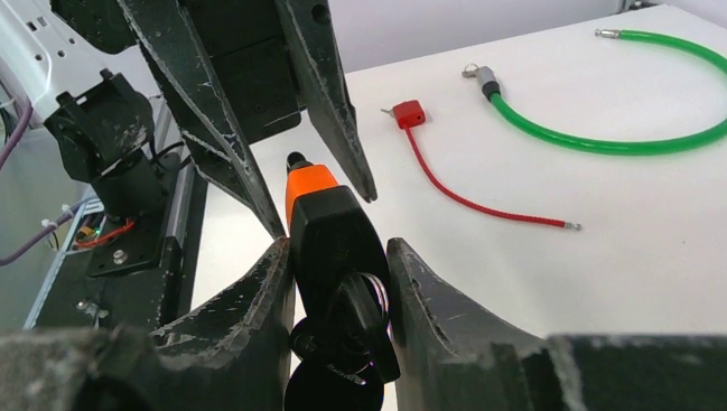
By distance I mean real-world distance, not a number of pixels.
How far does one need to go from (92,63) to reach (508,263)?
1.344 ft

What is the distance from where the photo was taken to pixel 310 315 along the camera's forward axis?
0.119 m

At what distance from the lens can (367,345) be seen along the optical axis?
106mm

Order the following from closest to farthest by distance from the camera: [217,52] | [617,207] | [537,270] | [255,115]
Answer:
[217,52] < [255,115] < [537,270] < [617,207]

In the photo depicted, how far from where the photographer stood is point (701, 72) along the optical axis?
1.892 feet

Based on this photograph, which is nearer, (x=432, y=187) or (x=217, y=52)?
(x=217, y=52)

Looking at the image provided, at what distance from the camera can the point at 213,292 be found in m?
0.424

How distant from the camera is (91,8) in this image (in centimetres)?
29.3

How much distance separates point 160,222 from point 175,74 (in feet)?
1.128

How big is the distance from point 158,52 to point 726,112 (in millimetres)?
565

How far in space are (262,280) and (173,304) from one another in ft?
1.201

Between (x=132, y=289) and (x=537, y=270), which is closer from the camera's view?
(x=537, y=270)

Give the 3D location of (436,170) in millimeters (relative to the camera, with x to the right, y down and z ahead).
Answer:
(76, -37, 511)

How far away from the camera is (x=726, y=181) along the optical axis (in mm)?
437

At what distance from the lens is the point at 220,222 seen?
19.62 inches

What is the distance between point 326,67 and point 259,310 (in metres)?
0.136

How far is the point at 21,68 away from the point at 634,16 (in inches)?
30.84

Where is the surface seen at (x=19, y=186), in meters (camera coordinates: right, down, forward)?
(-0.459, -0.025, 0.618)

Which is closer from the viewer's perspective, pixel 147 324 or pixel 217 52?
pixel 217 52

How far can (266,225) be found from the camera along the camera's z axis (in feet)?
0.636

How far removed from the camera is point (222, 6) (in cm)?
20.3

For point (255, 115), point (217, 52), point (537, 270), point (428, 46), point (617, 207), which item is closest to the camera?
point (217, 52)

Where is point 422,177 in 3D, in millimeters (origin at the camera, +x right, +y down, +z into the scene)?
(61, -30, 505)
